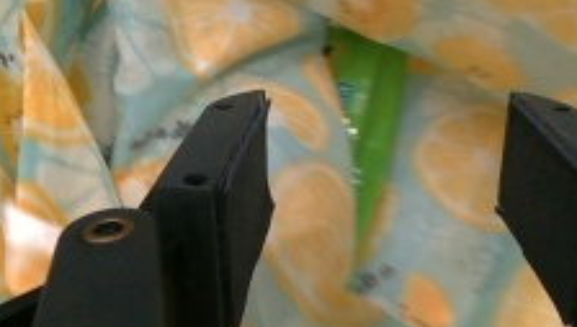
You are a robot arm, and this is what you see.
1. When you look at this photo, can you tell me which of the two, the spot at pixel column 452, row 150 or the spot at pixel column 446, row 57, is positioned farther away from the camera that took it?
The spot at pixel column 452, row 150.
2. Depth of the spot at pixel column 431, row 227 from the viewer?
7.3 in.
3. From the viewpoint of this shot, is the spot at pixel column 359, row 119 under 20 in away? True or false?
True.
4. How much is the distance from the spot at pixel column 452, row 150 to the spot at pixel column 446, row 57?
1.6 in.
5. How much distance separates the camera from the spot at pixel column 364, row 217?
7.3 in.
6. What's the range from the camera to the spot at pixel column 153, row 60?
7.1 in.
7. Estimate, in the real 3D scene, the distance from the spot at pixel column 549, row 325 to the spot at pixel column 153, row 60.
5.8 in.
